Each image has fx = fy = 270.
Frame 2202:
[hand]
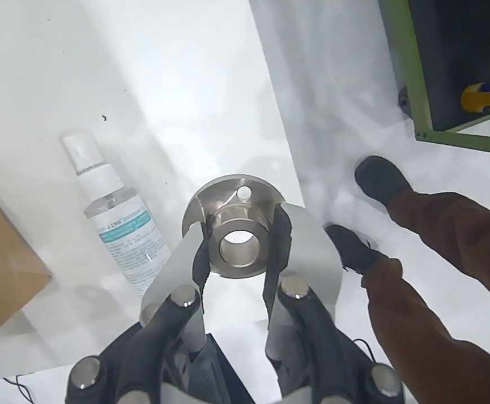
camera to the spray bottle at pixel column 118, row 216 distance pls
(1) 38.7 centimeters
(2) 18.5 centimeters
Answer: 2
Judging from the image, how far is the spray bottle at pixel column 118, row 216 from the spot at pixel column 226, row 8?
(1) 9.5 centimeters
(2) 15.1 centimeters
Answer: 2
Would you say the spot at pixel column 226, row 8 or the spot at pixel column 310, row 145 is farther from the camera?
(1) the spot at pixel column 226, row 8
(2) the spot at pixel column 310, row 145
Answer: 2
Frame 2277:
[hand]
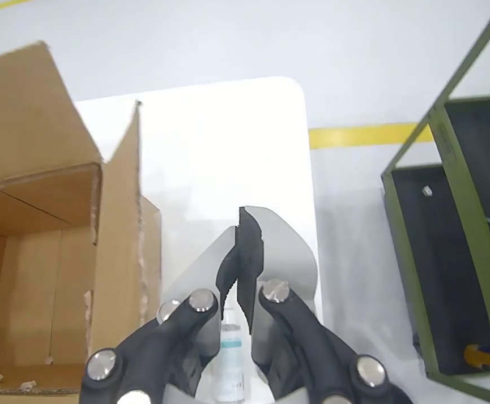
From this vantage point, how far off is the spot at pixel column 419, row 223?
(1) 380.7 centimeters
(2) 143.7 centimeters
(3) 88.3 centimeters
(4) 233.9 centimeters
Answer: 3
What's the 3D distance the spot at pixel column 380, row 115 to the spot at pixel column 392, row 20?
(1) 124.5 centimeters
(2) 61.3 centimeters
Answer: 2
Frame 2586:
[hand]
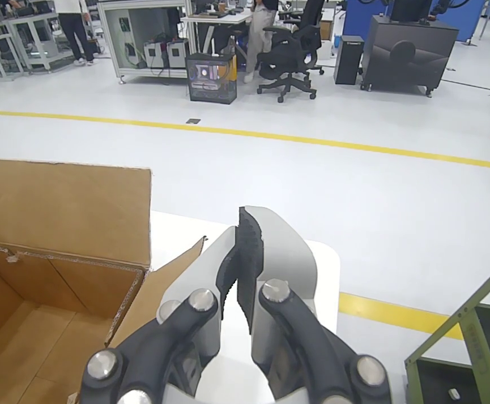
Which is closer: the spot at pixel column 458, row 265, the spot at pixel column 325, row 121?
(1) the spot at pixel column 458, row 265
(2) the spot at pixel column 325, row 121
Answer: 1
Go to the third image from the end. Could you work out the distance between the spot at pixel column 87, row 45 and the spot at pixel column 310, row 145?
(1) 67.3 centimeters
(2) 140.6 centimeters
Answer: 1
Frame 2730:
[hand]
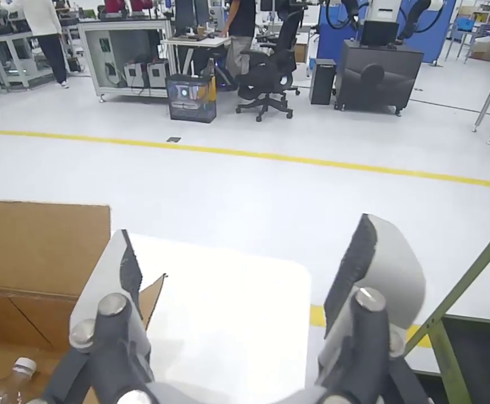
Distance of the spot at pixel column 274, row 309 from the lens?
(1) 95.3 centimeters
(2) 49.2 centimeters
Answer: 2
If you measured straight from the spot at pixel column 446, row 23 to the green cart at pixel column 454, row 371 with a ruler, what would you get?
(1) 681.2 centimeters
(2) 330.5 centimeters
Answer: 1
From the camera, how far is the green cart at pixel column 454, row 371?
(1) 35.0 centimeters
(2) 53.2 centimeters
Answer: 2
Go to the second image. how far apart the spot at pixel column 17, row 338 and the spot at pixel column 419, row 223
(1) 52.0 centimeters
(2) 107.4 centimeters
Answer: 2
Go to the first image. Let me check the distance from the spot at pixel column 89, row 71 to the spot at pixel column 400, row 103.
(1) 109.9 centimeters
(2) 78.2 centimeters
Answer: 2
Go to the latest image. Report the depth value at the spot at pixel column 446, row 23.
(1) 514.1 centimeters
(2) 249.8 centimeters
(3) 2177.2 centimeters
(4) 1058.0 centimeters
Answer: 1
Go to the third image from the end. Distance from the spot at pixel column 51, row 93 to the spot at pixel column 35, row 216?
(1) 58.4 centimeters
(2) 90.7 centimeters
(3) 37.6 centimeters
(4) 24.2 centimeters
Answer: 4
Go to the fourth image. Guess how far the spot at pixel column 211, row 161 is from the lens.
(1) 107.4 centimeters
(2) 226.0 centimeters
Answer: 2
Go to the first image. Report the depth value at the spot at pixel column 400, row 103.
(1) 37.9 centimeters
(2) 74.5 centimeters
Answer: 2
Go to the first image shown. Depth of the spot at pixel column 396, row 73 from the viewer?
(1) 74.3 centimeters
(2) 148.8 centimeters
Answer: 1
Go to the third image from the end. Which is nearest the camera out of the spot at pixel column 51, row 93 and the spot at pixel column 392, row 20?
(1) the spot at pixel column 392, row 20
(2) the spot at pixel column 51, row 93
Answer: 2
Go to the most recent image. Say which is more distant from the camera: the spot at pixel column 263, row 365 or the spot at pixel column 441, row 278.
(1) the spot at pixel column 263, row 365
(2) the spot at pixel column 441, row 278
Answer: 2
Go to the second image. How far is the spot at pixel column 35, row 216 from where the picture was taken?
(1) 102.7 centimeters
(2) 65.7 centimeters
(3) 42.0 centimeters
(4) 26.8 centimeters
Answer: 3
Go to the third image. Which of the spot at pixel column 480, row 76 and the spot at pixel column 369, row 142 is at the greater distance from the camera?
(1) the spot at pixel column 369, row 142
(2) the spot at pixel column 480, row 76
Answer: 2
